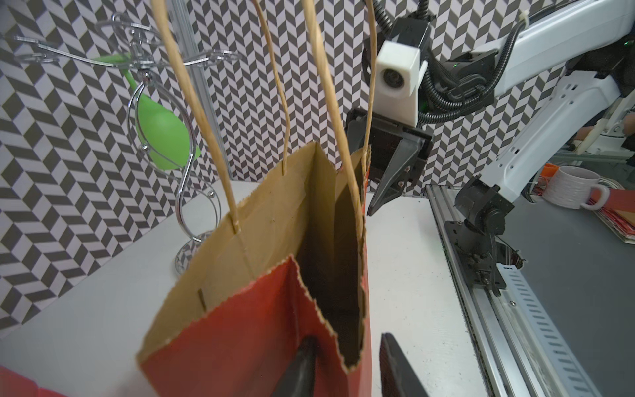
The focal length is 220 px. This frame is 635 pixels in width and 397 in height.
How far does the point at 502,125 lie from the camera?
2.031 ft

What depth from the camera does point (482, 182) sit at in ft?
1.374

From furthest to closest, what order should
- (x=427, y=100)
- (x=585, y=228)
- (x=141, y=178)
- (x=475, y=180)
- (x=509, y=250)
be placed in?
(x=585, y=228)
(x=141, y=178)
(x=509, y=250)
(x=475, y=180)
(x=427, y=100)

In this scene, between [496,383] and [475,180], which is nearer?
[496,383]

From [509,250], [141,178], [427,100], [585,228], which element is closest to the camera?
[427,100]

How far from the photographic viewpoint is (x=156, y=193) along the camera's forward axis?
0.554m

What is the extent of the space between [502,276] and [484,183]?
0.550 ft

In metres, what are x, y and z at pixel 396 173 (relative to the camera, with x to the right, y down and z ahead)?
(0.060, -0.038, 0.225)

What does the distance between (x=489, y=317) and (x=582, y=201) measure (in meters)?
0.499

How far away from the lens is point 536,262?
463 mm

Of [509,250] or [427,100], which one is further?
[509,250]

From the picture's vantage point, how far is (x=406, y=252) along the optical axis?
1.584 ft

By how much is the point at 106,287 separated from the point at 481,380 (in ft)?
2.047

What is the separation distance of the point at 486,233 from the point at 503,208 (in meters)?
0.051

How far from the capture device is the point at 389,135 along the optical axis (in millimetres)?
238

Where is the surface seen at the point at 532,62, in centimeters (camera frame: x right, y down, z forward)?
(24.7, -18.2, 28.4)

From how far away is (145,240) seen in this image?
0.499 meters

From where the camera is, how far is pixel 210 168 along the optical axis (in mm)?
727

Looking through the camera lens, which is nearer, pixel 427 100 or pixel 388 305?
pixel 427 100

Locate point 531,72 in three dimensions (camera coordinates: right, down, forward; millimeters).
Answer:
(252, -174, 289)

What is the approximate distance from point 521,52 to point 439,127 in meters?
0.371

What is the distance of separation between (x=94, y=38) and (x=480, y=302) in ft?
2.686

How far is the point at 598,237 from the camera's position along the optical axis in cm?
52.8
